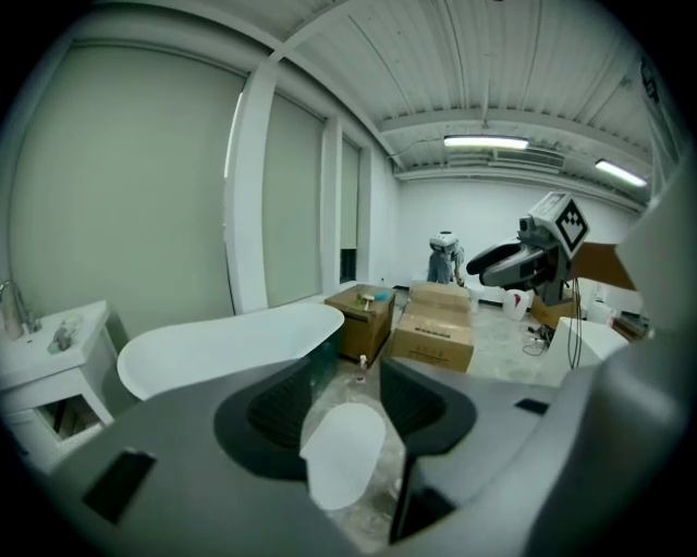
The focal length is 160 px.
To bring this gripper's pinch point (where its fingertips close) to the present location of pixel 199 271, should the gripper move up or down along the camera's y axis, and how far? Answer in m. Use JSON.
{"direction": "up", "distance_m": 0.096}

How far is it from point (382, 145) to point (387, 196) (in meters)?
0.888

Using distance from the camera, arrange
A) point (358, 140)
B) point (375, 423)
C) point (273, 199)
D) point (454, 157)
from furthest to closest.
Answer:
1. point (454, 157)
2. point (358, 140)
3. point (273, 199)
4. point (375, 423)

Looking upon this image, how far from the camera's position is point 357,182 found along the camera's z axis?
7.439 ft

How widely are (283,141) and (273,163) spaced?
0.263m

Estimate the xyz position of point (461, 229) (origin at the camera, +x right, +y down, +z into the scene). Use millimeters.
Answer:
(2237, -958, 2751)

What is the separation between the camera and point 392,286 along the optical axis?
11.847 feet

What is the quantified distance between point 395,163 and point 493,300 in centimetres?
344.5

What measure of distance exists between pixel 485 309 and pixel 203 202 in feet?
13.175

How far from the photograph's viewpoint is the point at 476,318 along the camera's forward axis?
7.107 feet

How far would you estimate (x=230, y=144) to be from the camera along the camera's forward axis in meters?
0.814

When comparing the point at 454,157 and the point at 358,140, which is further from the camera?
the point at 454,157

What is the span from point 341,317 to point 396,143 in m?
2.900

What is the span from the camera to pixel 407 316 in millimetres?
1255

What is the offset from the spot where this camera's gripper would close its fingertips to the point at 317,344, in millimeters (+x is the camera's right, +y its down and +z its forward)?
(-146, 264, 635)

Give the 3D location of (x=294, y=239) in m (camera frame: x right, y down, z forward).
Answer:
(-0.486, -0.359, 1.480)

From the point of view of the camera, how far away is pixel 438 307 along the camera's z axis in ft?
4.142

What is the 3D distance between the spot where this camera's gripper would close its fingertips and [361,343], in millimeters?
1217

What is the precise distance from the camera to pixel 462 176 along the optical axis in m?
2.510

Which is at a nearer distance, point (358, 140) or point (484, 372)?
point (484, 372)

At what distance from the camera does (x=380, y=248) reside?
275.8 centimetres

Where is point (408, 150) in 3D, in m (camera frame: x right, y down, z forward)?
(1.136, -2.322, 2.436)

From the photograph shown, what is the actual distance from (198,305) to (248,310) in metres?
0.353

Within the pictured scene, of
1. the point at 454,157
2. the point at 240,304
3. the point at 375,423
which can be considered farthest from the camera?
the point at 454,157

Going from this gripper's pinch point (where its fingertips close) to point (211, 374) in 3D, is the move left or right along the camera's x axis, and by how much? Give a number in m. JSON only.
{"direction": "left", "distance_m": 0.753}

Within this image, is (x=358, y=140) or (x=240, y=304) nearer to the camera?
(x=240, y=304)

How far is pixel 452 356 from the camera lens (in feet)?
2.953
